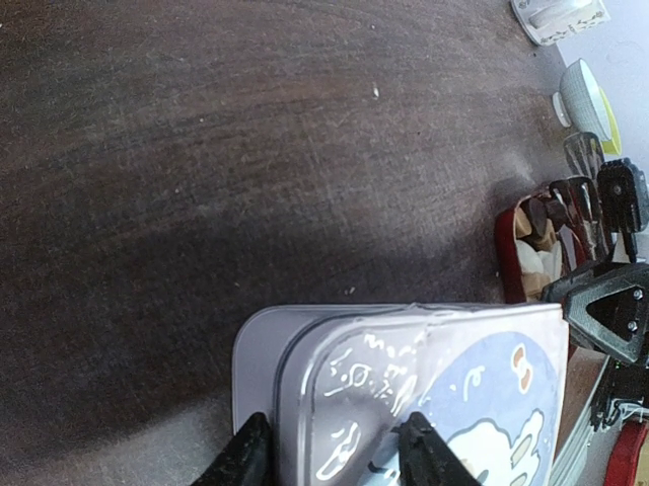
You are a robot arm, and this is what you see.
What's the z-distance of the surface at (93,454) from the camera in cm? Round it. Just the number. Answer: 9
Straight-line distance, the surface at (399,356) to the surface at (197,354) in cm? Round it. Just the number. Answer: 8
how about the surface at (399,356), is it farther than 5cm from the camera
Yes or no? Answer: Yes
